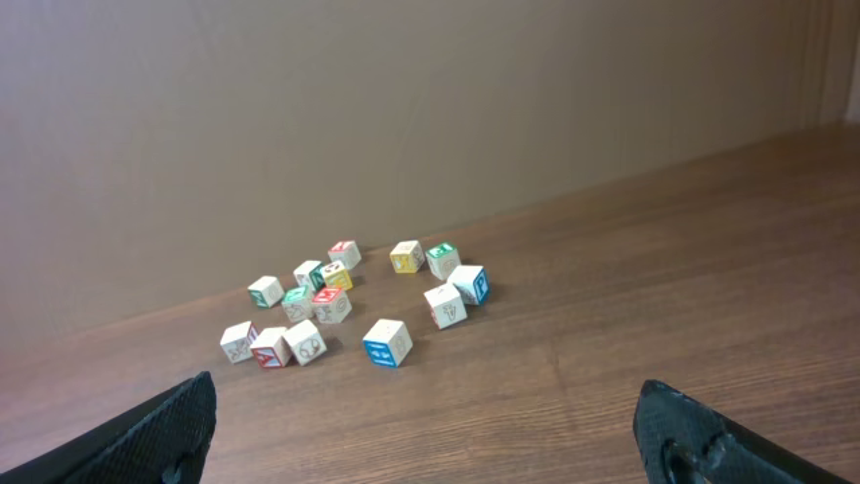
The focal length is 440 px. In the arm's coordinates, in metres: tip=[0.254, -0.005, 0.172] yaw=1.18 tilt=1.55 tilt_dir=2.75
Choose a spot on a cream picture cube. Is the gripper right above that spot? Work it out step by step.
Cream picture cube: at (303, 336)
Spot straight below the gripper: below the image
Offset right in the image: about -0.176 m
Offset up in the image: about 0.281 m
Image right, in the arm's axes = (cos(yaw), sin(yaw)) = (cos(1.18), sin(1.18)) = (0.381, 0.925)
Image up, in the arm's axes = (-sin(yaw), cos(yaw)) = (-0.925, 0.381)
Move = offset right * image right + offset up * image up = -0.176 * (0.381, 0.925) + 0.281 * (-0.925, 0.381) = (-0.327, -0.056) m
New position = tip + move = (0.254, -0.005) + (-0.327, -0.056) = (-0.073, -0.061) m
Distance to move = sqrt((-0.327)^2 + (-0.056)^2) = 0.332 m
Lined up (within 0.02 m)? 0.332 >= 0.02, so no
